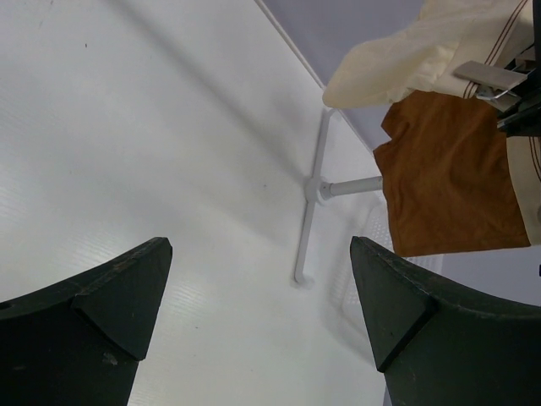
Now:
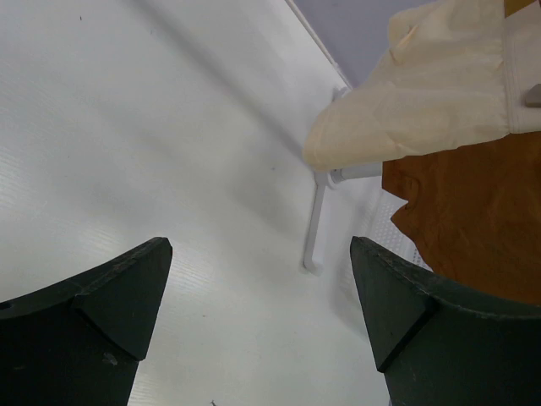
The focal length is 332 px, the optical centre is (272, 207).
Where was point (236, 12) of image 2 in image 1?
[229, 39]
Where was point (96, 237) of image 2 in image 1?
[94, 249]
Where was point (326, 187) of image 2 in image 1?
[316, 203]
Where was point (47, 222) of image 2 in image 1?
[48, 235]
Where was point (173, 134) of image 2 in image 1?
[169, 151]
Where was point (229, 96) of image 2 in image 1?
[222, 116]
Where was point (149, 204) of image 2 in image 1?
[145, 218]
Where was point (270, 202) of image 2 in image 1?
[261, 217]
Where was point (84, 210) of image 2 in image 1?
[83, 223]
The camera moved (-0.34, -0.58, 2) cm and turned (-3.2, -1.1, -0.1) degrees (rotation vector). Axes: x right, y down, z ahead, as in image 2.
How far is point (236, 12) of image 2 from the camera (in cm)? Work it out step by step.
Match in image 1: (229, 39)
Lens distortion: small
Without the rotation = (229, 39) rotated by (3.2, 1.1, 0.1) degrees = (235, 15)
Parallax in y = 15 - 12 = 3 px, too small to triangulate
Estimated depth ≈ 48.8 cm
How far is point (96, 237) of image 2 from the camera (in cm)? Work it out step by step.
Match in image 1: (94, 249)
Lens distortion: small
Without the rotation = (94, 249) rotated by (3.2, 1.1, 0.1) degrees = (103, 230)
Parallax in x = 103 - 96 = 7 px, too small to triangulate
Estimated depth ≈ 34.1 cm
